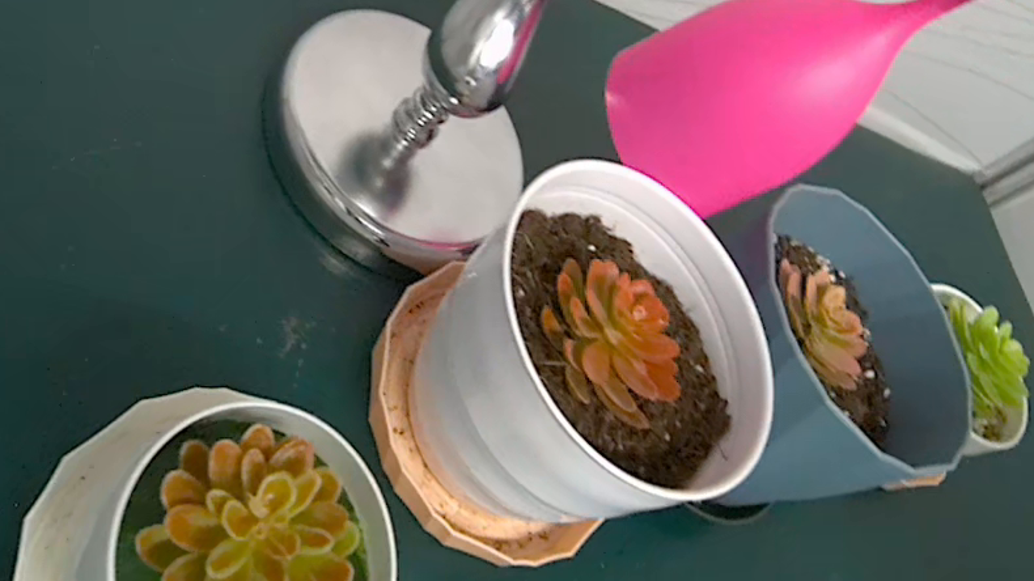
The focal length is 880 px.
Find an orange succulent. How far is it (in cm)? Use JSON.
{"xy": [610, 329], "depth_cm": 33.7}
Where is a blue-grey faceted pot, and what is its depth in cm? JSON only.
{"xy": [820, 459], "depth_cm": 38.6}
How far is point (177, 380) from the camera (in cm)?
35.4
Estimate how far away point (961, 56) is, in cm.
75.0
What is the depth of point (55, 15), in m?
0.404
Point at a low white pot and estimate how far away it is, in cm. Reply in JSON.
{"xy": [505, 448], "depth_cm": 32.2}
